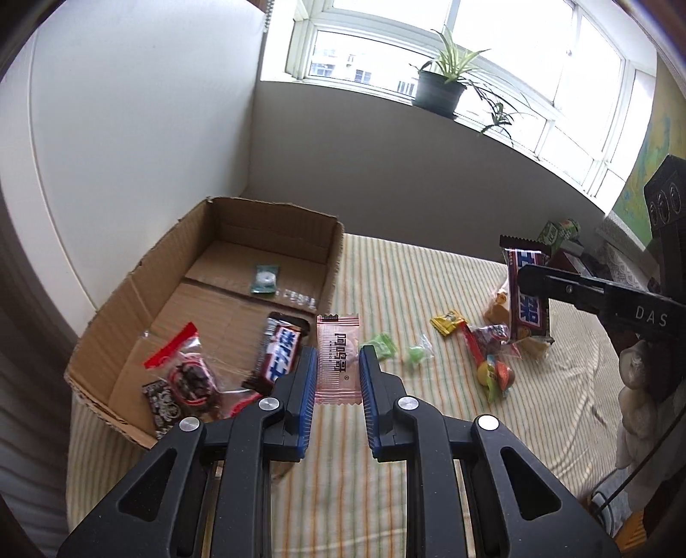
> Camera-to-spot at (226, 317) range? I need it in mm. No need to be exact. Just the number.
231
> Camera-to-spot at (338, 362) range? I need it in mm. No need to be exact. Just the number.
116
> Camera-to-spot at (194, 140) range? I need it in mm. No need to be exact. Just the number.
324
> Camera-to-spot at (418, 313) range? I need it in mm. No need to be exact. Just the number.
289
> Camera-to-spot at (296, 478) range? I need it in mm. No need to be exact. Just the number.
147
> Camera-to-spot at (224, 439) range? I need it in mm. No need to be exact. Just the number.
63
